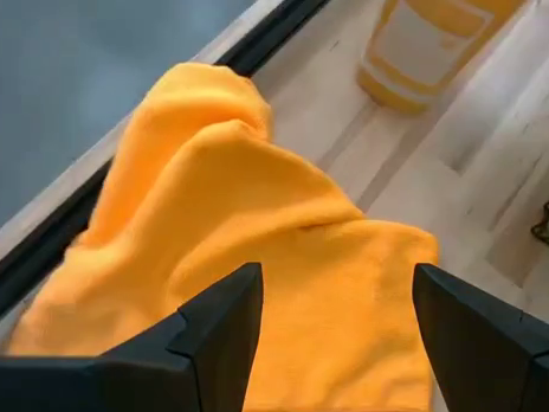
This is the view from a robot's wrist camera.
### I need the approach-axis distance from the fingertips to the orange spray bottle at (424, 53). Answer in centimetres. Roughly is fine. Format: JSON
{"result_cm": 18}

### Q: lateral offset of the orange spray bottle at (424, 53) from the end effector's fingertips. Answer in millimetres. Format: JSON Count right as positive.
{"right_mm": 67}

